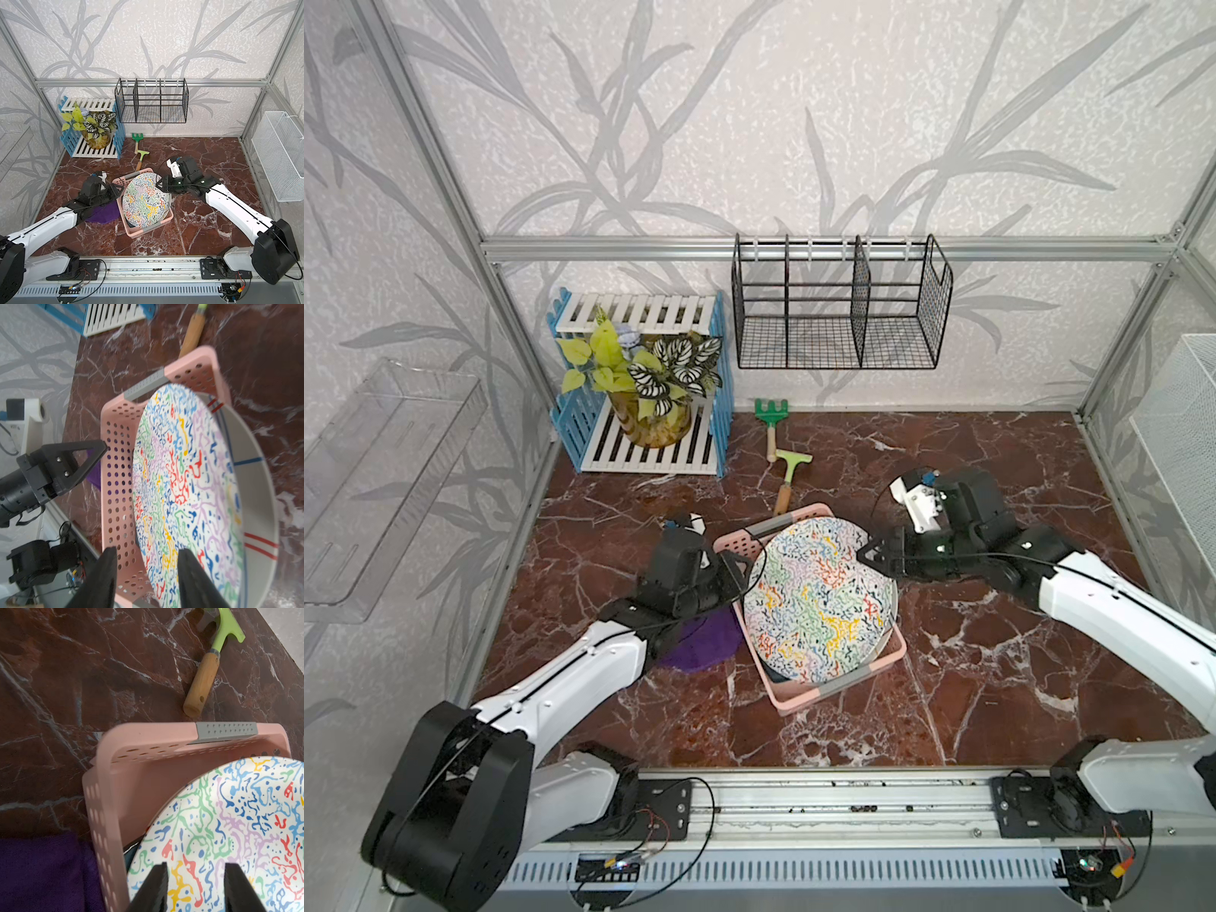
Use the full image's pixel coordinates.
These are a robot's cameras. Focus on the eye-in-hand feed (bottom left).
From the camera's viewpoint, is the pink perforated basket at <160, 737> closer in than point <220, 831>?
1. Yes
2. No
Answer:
1
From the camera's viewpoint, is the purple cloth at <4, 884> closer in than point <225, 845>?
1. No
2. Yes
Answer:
2
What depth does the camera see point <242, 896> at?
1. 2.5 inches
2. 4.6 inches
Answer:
1
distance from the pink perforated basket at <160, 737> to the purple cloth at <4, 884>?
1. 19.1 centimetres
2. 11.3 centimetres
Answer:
2
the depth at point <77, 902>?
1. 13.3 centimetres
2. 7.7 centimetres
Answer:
1
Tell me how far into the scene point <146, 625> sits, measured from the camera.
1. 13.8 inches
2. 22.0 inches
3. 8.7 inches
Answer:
3
